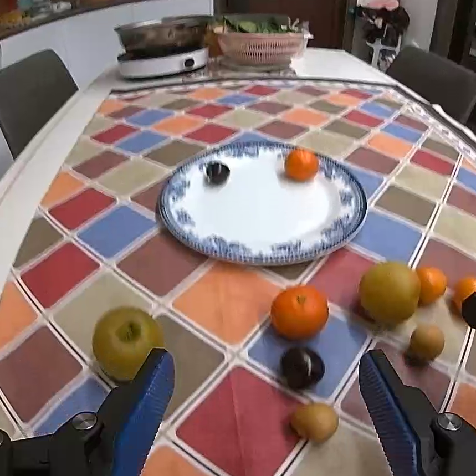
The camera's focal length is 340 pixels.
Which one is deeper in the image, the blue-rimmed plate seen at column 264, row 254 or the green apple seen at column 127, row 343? The blue-rimmed plate
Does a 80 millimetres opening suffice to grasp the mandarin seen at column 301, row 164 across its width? Yes
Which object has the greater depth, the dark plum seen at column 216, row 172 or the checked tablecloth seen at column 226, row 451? The dark plum
